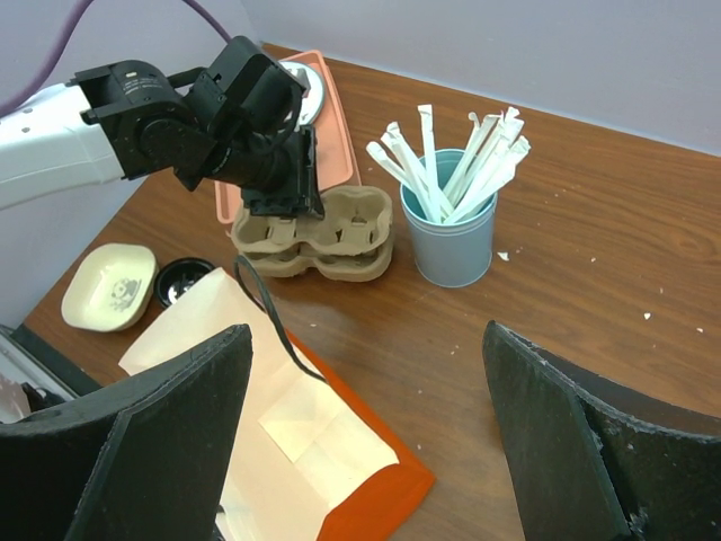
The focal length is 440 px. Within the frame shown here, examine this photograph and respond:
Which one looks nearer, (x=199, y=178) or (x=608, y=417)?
(x=608, y=417)

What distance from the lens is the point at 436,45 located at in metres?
0.72

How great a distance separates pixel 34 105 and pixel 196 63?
0.62 metres

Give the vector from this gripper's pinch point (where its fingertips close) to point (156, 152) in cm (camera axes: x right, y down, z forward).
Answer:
(-16.2, -11.4, 18.8)

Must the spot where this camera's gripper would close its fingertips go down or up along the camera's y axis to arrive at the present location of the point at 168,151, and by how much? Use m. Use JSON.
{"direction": "up", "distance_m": 0.116}

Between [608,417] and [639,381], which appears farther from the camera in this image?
[639,381]

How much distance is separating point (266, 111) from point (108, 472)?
0.36 meters

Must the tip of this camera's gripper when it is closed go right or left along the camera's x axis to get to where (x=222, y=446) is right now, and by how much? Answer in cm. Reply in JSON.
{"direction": "left", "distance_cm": 3.9}

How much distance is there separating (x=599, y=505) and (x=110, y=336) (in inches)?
29.57

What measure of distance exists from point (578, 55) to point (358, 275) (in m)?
0.43

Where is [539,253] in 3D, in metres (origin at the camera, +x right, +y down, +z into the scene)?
(0.230, -0.033, 0.600)

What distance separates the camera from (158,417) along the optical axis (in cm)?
8.4

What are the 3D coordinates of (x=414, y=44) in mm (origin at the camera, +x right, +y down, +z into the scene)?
(75, -391, 739)

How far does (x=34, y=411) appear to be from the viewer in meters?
0.52

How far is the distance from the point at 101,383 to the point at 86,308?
0.13 m

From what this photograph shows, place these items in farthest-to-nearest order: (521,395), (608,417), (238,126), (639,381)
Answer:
1. (639,381)
2. (238,126)
3. (521,395)
4. (608,417)

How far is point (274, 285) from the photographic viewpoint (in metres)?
0.66

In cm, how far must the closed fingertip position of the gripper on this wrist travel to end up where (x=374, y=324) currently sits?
45.6

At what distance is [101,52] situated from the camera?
0.70 meters

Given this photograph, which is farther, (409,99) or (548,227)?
(409,99)

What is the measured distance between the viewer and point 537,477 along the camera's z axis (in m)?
0.10

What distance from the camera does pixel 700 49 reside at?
20.52 inches

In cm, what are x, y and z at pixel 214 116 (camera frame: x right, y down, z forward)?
(-12.6, -13.0, 35.7)

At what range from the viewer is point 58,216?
73.1cm

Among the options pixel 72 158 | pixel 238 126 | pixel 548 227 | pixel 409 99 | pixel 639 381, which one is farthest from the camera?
pixel 409 99

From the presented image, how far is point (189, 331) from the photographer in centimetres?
35.5

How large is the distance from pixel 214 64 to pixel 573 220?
49.0cm
